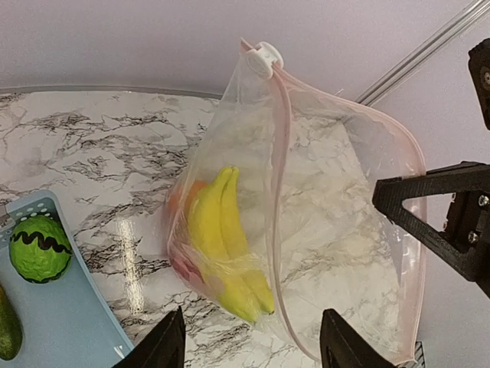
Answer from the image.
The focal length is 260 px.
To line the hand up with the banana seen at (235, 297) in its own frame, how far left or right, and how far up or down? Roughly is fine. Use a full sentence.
It's 15 mm to the left and 102 mm down in the gripper's frame.
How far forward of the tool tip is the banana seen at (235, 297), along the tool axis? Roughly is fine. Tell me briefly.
About 105 mm along the axis.
